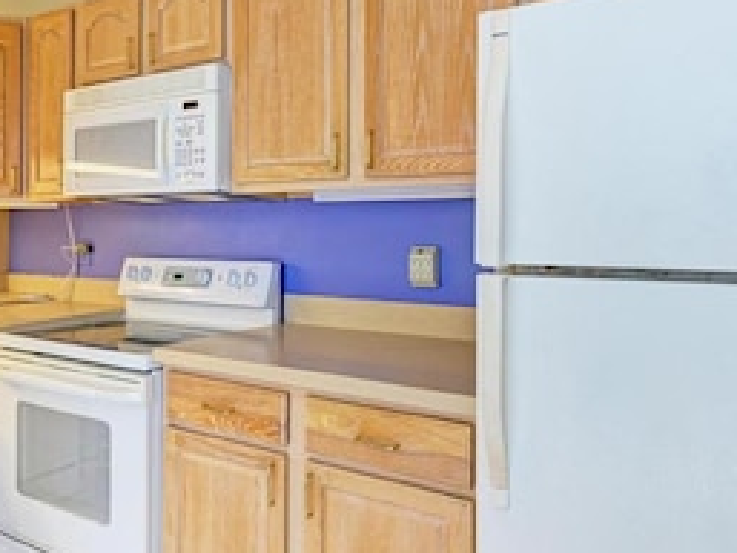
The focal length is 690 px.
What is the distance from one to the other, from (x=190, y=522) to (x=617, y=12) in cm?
158

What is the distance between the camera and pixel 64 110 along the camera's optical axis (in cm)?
244

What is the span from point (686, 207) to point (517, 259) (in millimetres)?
264

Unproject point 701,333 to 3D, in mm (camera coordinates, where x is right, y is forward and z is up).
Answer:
(468, 1086, -76)

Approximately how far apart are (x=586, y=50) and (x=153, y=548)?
1651 mm

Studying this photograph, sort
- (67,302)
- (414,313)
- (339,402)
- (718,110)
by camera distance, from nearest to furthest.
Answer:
1. (718,110)
2. (339,402)
3. (414,313)
4. (67,302)

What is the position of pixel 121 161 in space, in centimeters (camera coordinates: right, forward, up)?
(-86, 227, 40)

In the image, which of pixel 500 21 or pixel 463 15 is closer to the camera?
pixel 500 21

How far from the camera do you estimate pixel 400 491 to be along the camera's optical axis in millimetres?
1571

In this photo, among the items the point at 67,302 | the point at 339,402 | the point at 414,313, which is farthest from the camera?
the point at 67,302

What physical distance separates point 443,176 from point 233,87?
0.77 metres

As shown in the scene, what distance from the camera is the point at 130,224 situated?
9.07ft

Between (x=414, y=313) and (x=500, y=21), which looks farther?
(x=414, y=313)

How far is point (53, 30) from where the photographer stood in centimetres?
249

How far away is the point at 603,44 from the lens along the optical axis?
1.14 meters

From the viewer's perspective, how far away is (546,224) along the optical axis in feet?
3.94

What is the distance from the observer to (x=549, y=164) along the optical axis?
1.19 meters

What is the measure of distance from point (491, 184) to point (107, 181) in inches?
61.8

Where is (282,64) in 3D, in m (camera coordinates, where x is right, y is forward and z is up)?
(-0.27, 2.00, 0.64)

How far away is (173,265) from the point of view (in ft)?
8.22

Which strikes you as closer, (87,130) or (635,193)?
(635,193)

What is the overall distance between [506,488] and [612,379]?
0.91ft

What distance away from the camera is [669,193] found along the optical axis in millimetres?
1104
